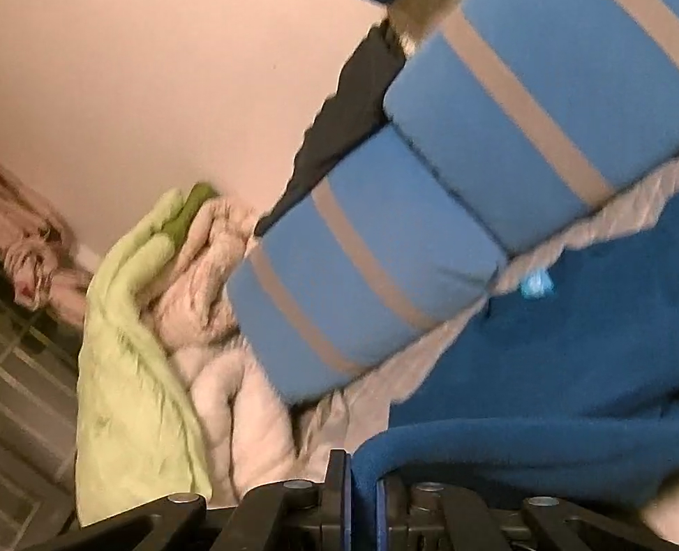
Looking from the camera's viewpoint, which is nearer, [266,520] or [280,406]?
[266,520]

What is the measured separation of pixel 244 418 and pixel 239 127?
0.709 meters

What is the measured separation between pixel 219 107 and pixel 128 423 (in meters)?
0.784

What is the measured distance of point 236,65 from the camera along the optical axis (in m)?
1.161

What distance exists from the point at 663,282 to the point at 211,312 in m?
0.940

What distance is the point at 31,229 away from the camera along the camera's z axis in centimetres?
168.7

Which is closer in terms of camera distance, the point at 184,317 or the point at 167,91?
the point at 184,317

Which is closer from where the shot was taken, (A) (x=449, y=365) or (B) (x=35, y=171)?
(A) (x=449, y=365)

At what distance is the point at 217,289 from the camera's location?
117.8cm

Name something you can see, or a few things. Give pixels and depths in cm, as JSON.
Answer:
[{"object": "pillows", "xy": [506, 151], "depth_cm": 66.8}]

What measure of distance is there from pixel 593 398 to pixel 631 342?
0.061 meters

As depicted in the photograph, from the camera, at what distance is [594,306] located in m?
0.501

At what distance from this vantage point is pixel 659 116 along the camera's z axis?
523mm

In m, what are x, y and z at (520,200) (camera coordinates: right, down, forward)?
(0.248, -0.108, 0.695)

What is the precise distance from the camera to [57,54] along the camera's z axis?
130.1cm

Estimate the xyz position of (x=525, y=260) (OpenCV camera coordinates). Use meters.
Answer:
(0.271, -0.026, 0.735)

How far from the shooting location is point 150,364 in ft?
3.188

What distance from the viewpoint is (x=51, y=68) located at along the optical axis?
1.342 meters
